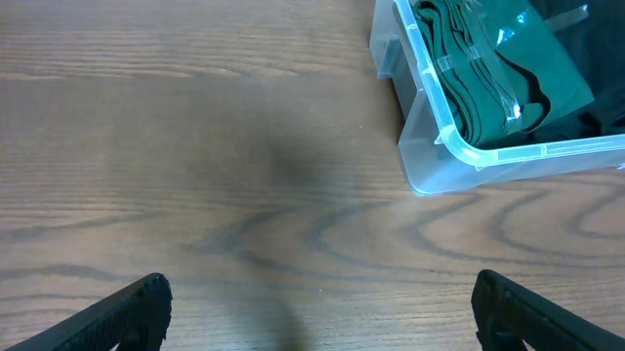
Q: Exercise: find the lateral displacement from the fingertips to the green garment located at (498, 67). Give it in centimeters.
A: Right: 16.3 centimeters
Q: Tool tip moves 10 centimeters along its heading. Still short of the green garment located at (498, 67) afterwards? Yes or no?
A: Yes
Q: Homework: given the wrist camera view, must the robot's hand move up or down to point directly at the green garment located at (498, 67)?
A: Up
